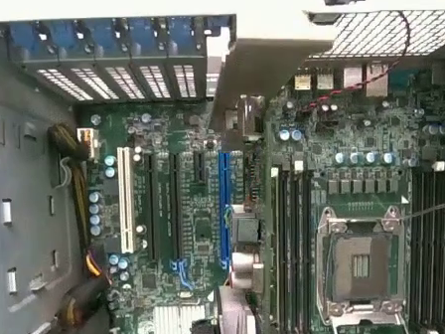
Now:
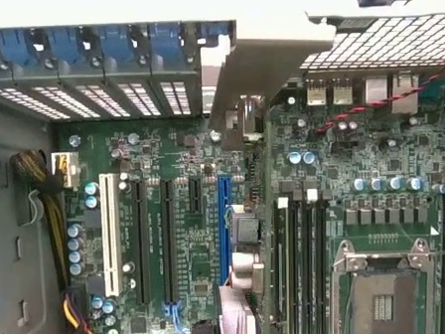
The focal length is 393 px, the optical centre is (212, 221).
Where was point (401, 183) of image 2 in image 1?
[376, 158]
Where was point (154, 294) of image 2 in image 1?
[163, 253]
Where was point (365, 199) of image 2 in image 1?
[345, 171]
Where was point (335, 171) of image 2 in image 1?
[319, 147]
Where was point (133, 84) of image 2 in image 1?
[152, 67]
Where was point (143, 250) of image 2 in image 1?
[154, 214]
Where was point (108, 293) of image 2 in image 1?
[124, 250]
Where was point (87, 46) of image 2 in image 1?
[118, 35]
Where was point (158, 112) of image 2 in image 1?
[168, 95]
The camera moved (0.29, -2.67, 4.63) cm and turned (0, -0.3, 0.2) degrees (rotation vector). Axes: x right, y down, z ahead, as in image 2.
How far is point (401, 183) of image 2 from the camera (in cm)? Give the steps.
Same point in image 1: (376, 158)
Lens distortion: small
Without the rotation = (376, 158) rotated by (0, 0.3, -0.2) degrees = (378, 157)
Disparity in y = 157 - 183 = -26 px
Pixels from centre = 157 - 221 = -64 px
Depth = (focal length * move down - pixels from centre * move ahead) / disparity = (393 * (-2.67) - (-64) * 4.63) / (-26) = (-1049.31 - (-296.32)) / (-26) = -752.99 / (-26) = 29.0 cm
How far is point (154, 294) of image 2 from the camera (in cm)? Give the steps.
Same point in image 1: (163, 253)
Lens distortion: small
Without the rotation = (163, 253) rotated by (0, 0.3, -0.2) degrees = (165, 253)
Disparity in y = 253 - 294 = -41 px
Pixels from centre = 253 - 221 = 32 px
Depth = (focal length * move down - pixels from centre * move ahead) / disparity = (393 * (-2.67) - 32 * 4.63) / (-41) = (-1049.31 - 148.16) / (-41) = -1197.47 / (-41) = 29.2 cm
